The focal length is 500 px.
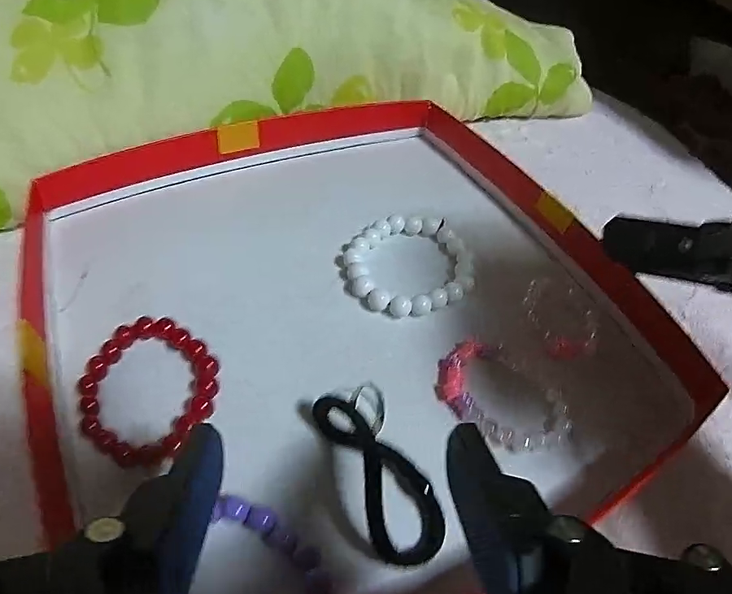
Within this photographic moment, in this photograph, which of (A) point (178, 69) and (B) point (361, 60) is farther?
(B) point (361, 60)

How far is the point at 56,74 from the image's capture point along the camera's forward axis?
225 millimetres

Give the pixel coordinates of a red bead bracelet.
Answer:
(149, 393)

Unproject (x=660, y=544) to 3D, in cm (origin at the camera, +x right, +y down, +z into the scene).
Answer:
(12.3, 10.0, 16.1)

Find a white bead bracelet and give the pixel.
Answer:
(407,266)

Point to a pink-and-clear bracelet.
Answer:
(503, 400)

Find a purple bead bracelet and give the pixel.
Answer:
(263, 587)

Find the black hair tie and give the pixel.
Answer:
(381, 481)

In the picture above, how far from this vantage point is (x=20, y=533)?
13.4 cm

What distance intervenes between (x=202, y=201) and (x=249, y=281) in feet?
0.226

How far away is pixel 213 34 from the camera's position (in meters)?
0.260

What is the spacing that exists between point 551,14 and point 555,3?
26mm

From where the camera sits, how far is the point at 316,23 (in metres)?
0.285

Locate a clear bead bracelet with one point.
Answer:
(559,310)

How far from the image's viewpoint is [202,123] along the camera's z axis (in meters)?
0.273

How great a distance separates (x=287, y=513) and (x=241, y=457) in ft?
0.086

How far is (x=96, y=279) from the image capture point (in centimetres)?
21.3

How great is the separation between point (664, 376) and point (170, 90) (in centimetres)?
30.9

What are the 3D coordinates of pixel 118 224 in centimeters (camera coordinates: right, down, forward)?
(-13.1, -3.9, 24.1)

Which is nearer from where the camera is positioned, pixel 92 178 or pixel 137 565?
pixel 137 565

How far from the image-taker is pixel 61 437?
6.07 inches

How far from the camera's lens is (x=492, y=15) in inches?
14.50

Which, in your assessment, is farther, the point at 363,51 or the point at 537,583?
the point at 363,51
